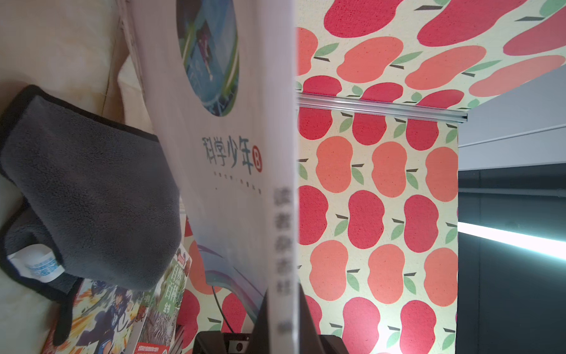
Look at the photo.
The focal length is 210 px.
| the spot at 426,283 distance to camera (metres) | 0.741 |
| less depth (the spot at 411,321 vs the spot at 289,308) | spot at 289,308 |
| camera-to-spot at 323,339 distance (metres) | 0.174 |
| Euclidean the spot at 307,215–the spot at 323,339 (metres) | 0.555 |
